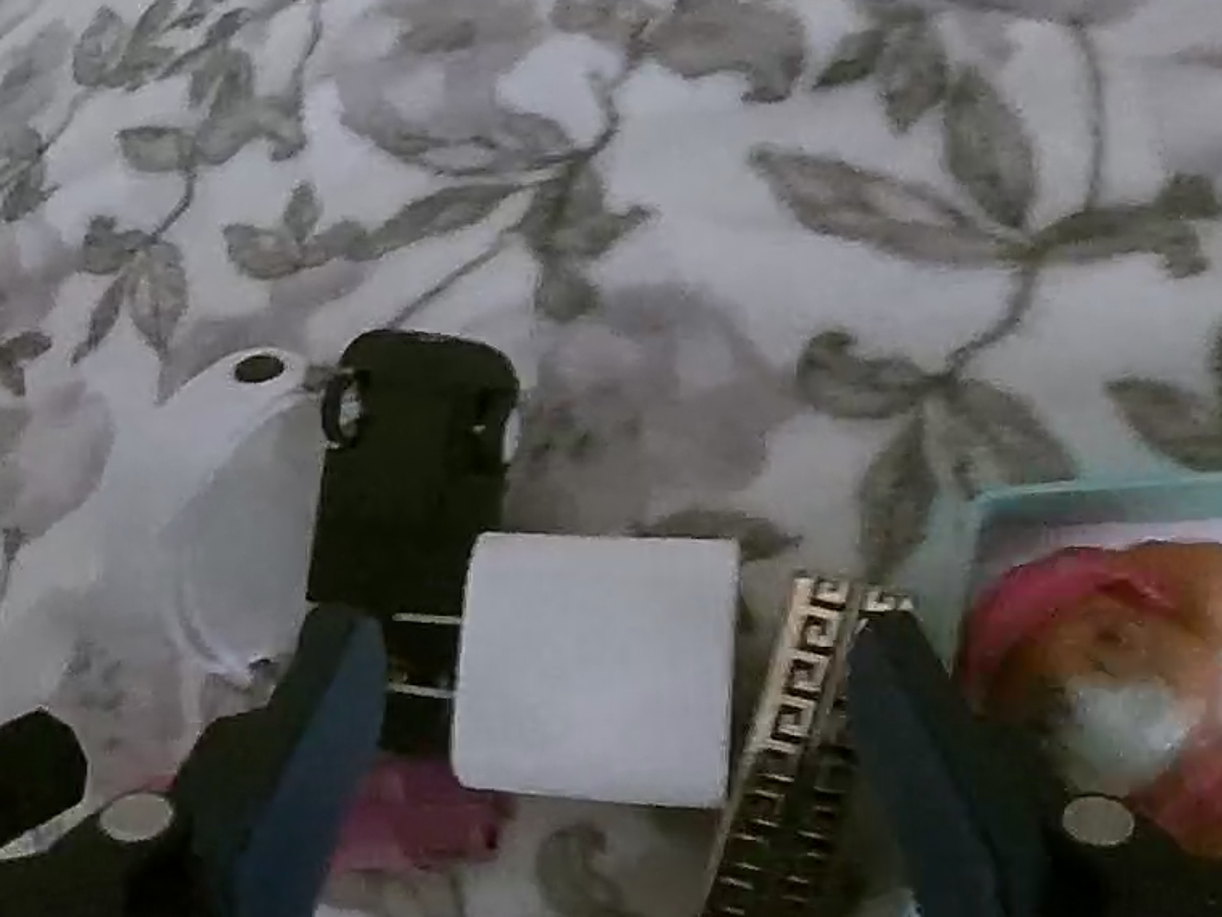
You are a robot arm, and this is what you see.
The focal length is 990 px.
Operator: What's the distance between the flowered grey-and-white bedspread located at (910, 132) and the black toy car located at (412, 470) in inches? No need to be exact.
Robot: Around 5 inches.
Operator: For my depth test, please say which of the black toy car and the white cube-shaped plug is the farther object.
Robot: The black toy car lies farther out.
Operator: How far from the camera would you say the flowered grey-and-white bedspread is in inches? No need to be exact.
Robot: It's about 8 inches away.
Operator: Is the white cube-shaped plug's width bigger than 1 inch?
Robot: Yes.
